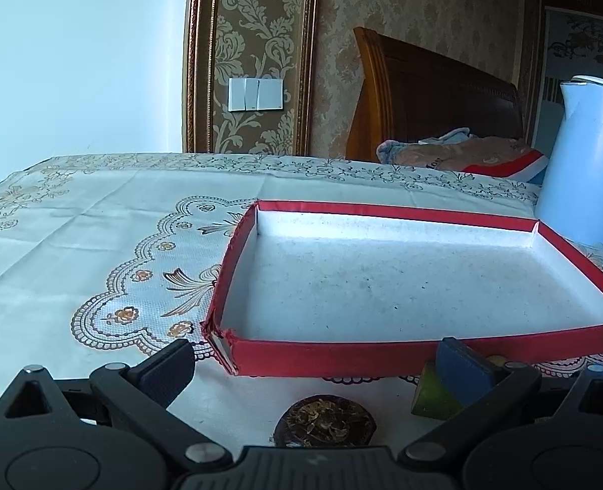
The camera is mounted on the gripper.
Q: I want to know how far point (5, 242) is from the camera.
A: 310 mm.
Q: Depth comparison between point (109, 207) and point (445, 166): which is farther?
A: Point (445, 166).
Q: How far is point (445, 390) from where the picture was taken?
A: 162 mm.
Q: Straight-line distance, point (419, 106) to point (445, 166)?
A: 424 mm.
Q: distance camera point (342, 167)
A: 616 mm.
